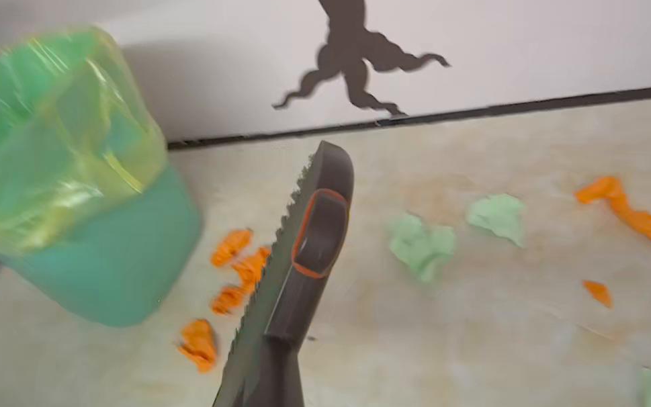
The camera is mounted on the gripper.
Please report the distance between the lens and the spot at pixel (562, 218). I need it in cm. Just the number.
47.0
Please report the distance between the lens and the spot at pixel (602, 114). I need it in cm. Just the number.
54.0
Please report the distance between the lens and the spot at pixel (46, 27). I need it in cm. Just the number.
65.5
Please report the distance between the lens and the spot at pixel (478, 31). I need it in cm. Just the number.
56.8
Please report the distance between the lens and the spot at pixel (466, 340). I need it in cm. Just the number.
41.8
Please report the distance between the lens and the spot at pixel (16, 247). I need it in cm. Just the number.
36.1
